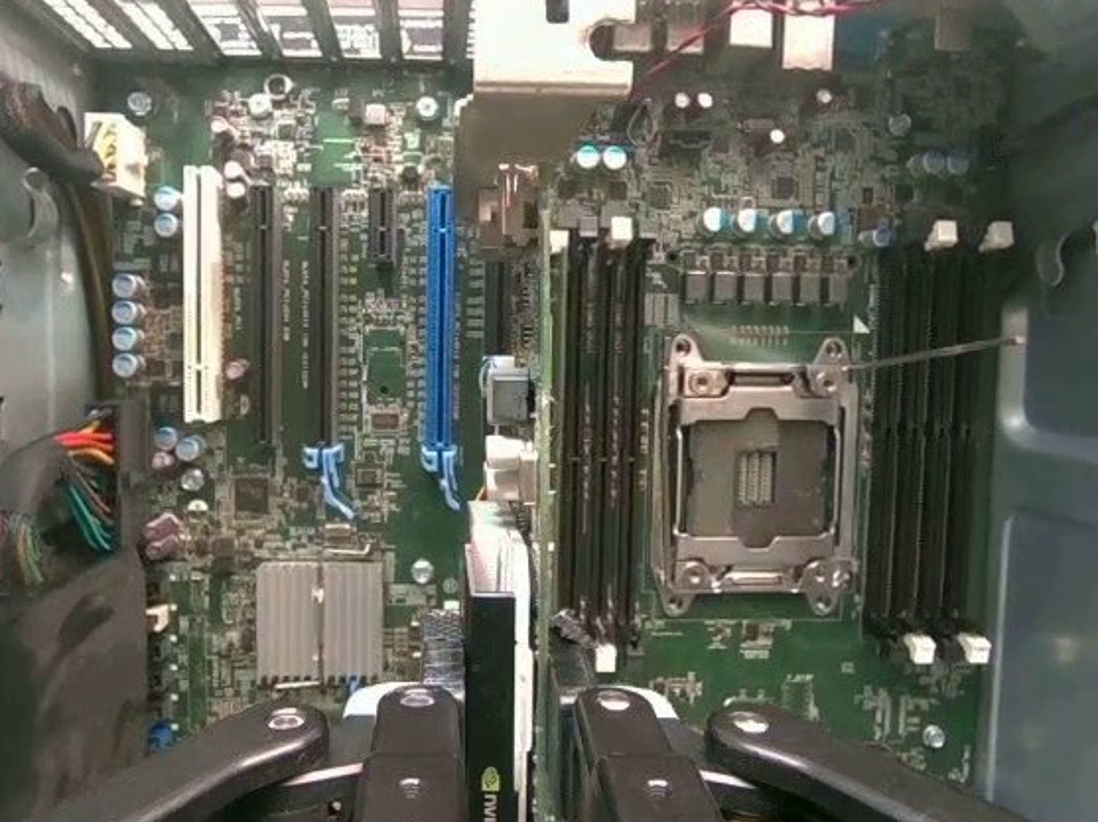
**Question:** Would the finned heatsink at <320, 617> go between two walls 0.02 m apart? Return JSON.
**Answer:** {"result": false}

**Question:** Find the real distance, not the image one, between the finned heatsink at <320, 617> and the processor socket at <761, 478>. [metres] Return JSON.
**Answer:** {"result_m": 0.168}

